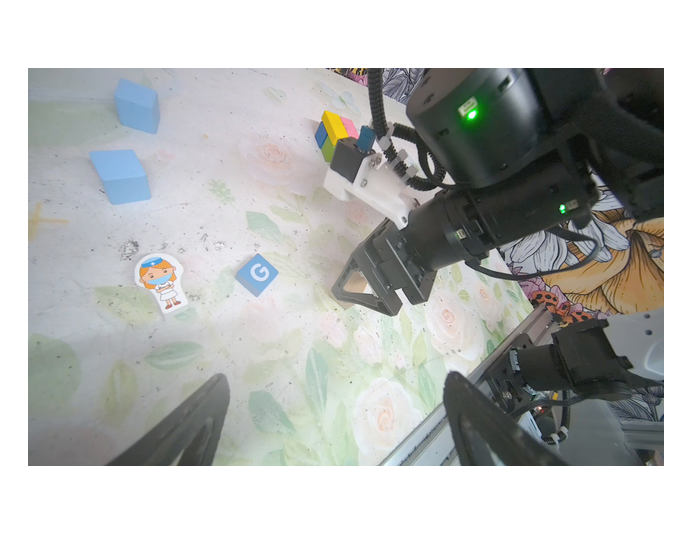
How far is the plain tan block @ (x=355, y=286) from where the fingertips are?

0.162 meters.

